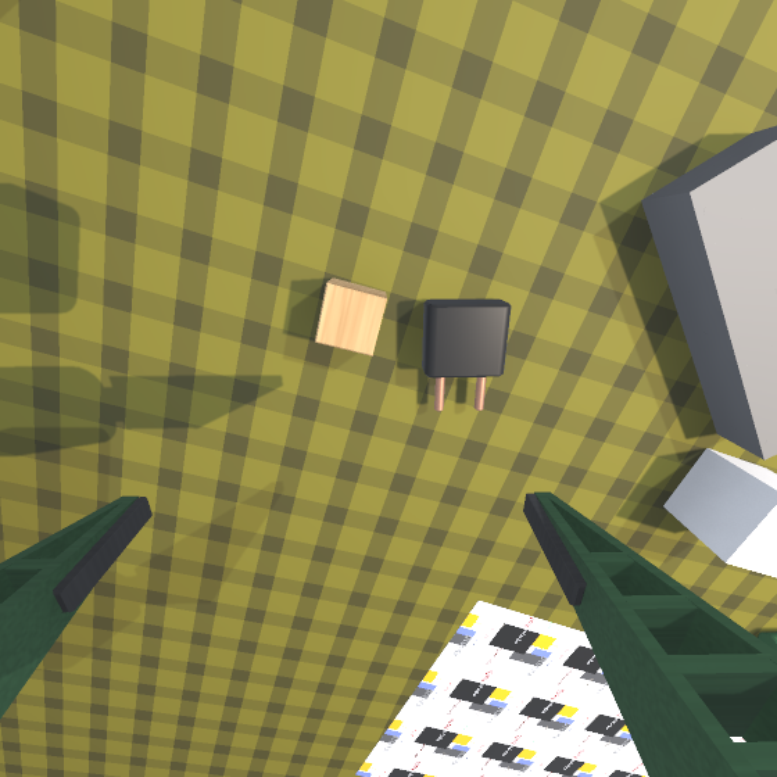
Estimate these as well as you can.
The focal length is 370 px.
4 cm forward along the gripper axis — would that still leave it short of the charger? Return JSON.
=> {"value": true}
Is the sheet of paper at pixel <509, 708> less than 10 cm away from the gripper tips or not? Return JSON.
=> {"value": false}
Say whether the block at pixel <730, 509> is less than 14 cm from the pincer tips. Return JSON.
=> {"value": false}
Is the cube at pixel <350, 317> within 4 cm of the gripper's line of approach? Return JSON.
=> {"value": true}
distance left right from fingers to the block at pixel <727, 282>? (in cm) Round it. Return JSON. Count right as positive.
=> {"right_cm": 14}
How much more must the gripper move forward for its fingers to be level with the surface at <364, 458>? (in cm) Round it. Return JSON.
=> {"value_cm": 10}
